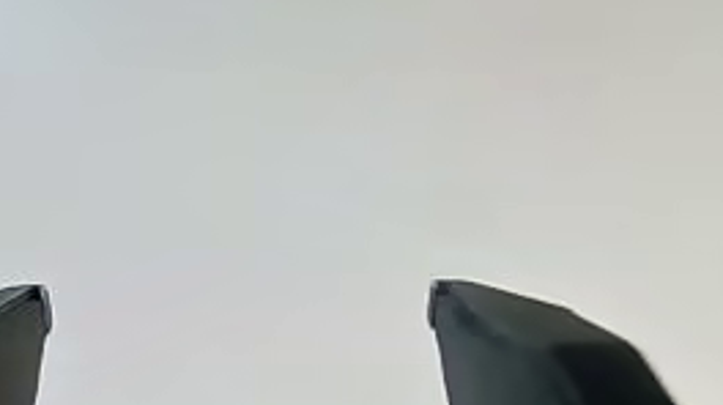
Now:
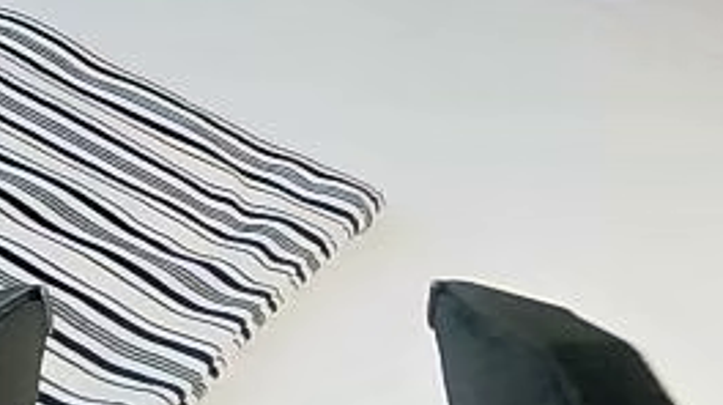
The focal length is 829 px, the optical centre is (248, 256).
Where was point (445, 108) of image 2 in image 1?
[692, 283]
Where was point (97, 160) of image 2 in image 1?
out of view
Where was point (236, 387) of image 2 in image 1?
out of view
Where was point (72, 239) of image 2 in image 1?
out of view
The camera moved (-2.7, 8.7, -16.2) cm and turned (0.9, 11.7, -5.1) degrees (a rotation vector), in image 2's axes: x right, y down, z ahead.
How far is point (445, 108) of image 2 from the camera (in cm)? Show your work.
Match in image 1: (692, 283)
Lens distortion: small
Without the rotation = (692, 283) rotated by (-0.9, -11.7, 5.1) degrees = (489, 322)
Disparity in y = 322 - 108 = 214 px
Pixels from centre = 322 - 256 = 66 px
Depth = (focal length · move down - pixels from centre · move ahead) / disparity = (829 · 8.7 - 66 · (-16.2)) / 214 = (7212.3 - (-1069.2)) / 214 = 8281.5 / 214 = 38.7 cm
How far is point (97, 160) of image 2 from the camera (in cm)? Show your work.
Match in image 1: out of view, so can't triangulate
Depth by eye ≈ 29.2 cm
